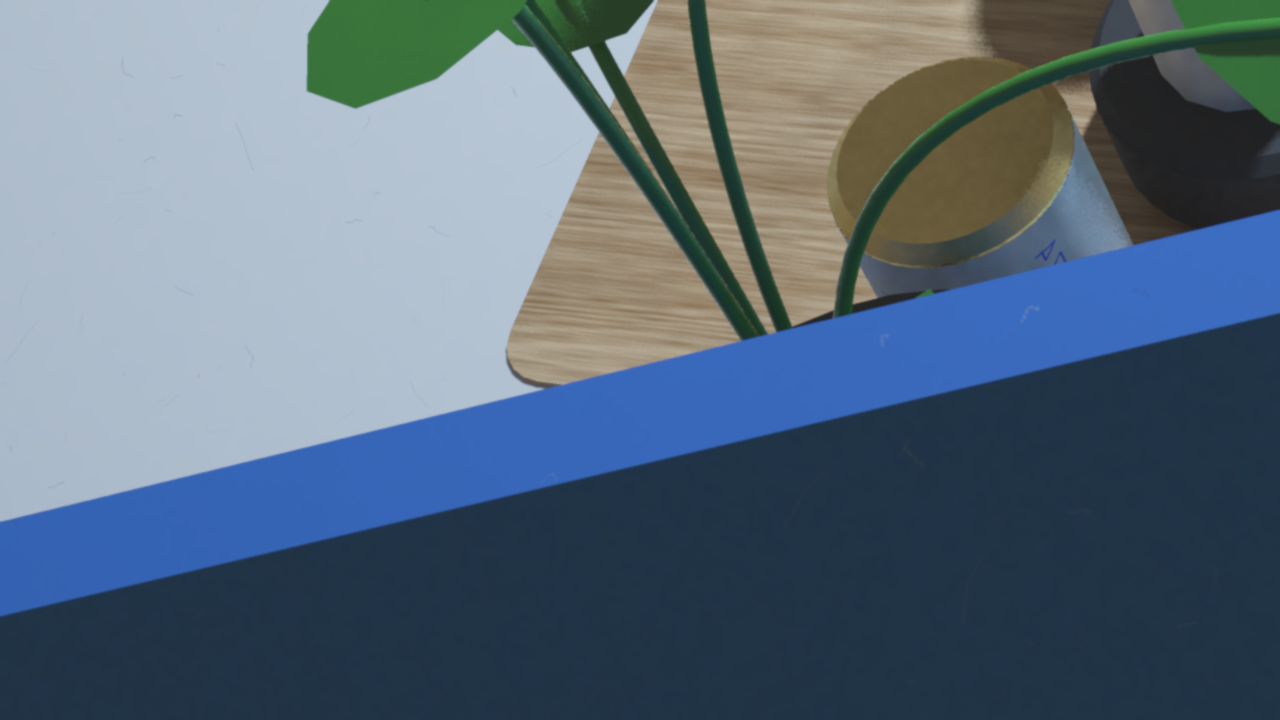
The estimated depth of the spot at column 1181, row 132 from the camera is 1210 millimetres.
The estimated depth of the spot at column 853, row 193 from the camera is 1125 millimetres.
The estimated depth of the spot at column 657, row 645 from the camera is 762 millimetres.
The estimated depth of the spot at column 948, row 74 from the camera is 1136 millimetres.
